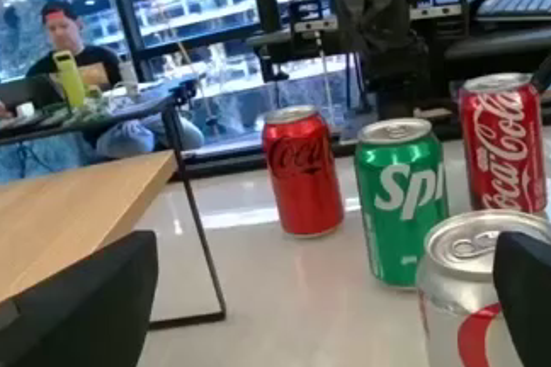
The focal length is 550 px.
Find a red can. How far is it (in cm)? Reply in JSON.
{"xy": [500, 99], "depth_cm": 44.8}
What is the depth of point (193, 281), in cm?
51.7
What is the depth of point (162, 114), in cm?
220.8
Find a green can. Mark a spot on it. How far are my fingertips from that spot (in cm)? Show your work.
Where the fingertips would meet: at (309, 259), depth ≈ 11.0 cm
Green can: at (398, 155), depth ≈ 38.1 cm
Ahead = object depth - fingertip depth = 38.1 - 11.0 = 27.1 cm
Right of the fingertips ≈ 8.7 cm
Down from the fingertips ≈ -2.5 cm
Total distance = √(ahead² + right² + down²) = √(27.1² + 8.7² + (-2.5)²) = 28.6 cm
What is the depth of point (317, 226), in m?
0.54
